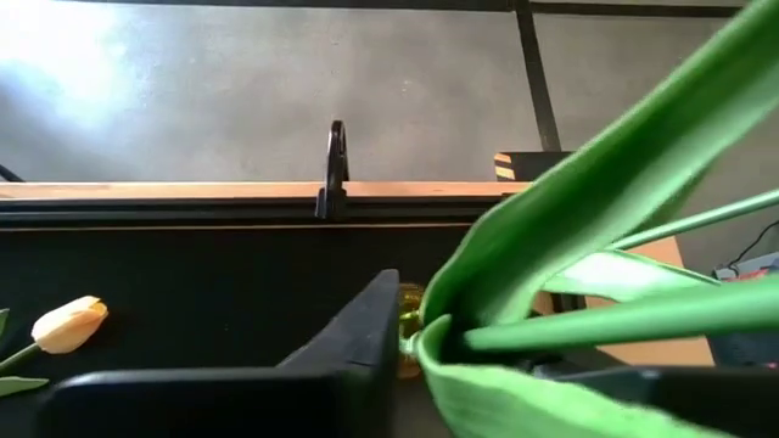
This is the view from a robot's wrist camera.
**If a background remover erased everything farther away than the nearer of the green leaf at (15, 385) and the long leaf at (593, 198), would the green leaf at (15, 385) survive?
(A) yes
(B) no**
B

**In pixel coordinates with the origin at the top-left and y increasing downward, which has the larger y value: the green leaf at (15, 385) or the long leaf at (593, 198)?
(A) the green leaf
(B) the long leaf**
A

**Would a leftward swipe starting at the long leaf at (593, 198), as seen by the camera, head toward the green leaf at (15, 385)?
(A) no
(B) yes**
B

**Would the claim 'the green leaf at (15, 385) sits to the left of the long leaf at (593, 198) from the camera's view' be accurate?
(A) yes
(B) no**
A

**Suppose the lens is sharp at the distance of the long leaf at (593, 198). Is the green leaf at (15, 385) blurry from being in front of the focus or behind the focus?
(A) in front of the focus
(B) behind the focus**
B

